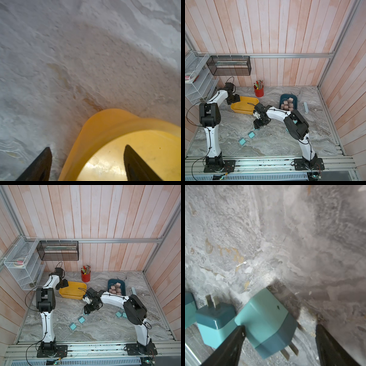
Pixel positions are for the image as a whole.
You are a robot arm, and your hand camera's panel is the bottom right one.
> Report the horizontal and vertical correction that brings the gripper in line with the teal plug seen at 265,314. Use centimetres. Answer in a sentence.
Correction is 1.4 cm left and 2.2 cm up.
> What's the range from the camera to the teal plug seen at 265,314? Use centimetres. Tell me briefly.
Roughly 8.4 cm.
